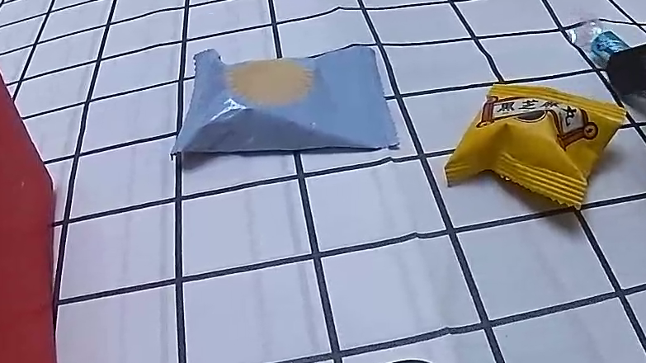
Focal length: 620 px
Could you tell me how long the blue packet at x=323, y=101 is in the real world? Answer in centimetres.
8.0cm
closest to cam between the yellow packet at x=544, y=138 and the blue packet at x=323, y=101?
the yellow packet
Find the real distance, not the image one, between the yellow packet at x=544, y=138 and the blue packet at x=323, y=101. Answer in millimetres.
90mm
